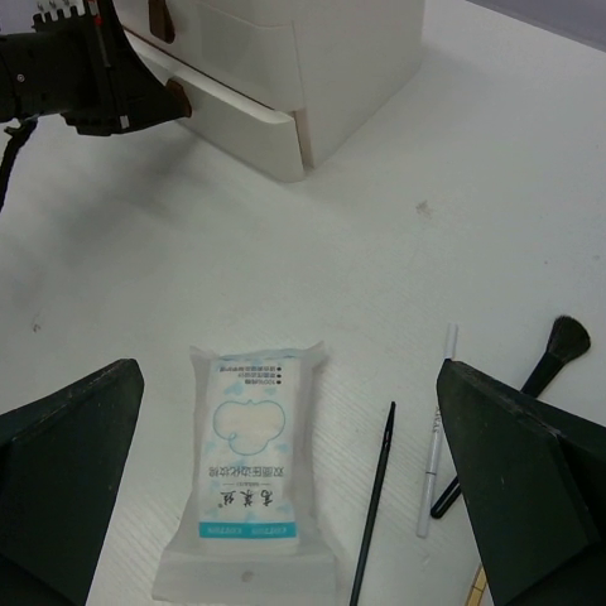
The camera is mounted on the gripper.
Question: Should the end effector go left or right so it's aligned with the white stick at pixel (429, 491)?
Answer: right

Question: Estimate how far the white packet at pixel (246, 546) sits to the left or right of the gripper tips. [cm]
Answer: left by 2.4

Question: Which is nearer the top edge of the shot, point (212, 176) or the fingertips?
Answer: point (212, 176)

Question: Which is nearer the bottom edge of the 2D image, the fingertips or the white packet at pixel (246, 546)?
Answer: the white packet at pixel (246, 546)

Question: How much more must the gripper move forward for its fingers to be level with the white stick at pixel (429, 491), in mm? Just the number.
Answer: 39

